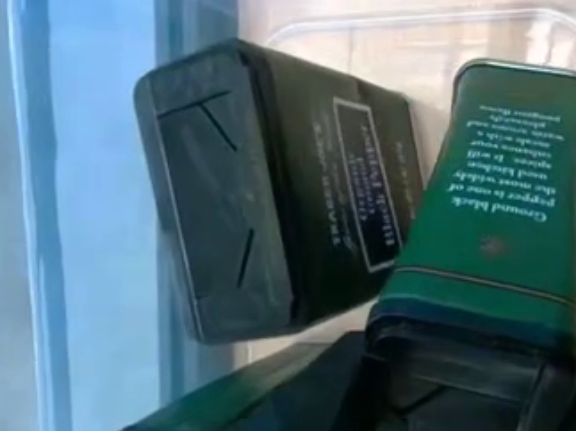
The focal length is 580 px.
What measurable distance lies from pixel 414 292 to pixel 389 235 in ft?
0.215

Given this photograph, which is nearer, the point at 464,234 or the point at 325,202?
the point at 464,234

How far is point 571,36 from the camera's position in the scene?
15.2 cm

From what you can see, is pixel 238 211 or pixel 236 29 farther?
pixel 236 29

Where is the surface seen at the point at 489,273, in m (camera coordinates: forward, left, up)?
(0.076, -0.028, -0.008)

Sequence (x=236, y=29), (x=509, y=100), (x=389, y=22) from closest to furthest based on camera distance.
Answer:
1. (x=509, y=100)
2. (x=389, y=22)
3. (x=236, y=29)

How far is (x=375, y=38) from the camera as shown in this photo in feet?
0.600

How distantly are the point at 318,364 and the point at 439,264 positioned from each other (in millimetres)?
25

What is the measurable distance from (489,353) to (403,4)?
13.5 cm

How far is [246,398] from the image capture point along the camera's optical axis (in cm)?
14.8

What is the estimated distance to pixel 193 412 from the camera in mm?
144

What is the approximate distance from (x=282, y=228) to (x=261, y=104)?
0.023 meters

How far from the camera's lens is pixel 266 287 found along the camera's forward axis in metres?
0.106

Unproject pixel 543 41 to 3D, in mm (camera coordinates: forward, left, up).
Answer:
(156, -71, 49)

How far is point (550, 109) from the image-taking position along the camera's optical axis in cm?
10.2

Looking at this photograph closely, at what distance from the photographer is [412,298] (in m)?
0.076

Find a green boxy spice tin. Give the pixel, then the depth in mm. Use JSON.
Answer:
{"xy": [496, 202], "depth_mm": 86}

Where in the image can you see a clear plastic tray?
(77,146)

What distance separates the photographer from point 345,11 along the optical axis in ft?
0.620
